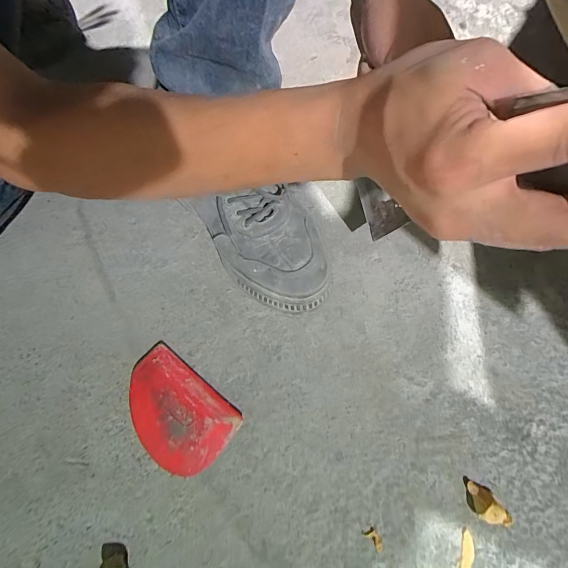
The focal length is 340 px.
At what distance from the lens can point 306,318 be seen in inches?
14.14

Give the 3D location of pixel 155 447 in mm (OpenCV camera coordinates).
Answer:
(-112, 143, 300)

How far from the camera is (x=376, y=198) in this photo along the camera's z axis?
336 millimetres

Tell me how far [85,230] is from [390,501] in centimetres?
41.6

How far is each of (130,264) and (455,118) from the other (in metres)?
0.34

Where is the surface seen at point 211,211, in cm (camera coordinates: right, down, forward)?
(-7.1, -7.1, 33.7)

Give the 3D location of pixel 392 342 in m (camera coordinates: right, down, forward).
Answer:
(0.110, 0.060, 0.350)

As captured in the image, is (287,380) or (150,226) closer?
(287,380)

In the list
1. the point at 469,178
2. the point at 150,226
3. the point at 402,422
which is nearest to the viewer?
the point at 469,178

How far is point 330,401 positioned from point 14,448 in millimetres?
281

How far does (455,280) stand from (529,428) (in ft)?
0.51

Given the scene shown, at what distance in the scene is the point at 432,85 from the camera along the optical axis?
0.14 metres

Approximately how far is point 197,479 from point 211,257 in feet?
0.72

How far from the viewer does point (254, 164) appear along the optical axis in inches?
8.41

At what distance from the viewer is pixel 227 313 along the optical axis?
0.36 m

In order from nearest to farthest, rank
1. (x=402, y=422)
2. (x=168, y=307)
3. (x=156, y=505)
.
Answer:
1. (x=156, y=505)
2. (x=402, y=422)
3. (x=168, y=307)

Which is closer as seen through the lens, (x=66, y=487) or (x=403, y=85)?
(x=403, y=85)

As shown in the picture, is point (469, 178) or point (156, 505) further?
point (156, 505)

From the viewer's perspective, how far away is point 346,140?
0.627 feet

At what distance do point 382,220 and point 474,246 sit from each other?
132mm

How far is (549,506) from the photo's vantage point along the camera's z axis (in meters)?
0.29

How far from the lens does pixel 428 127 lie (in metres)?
0.14

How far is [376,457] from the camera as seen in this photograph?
308 mm
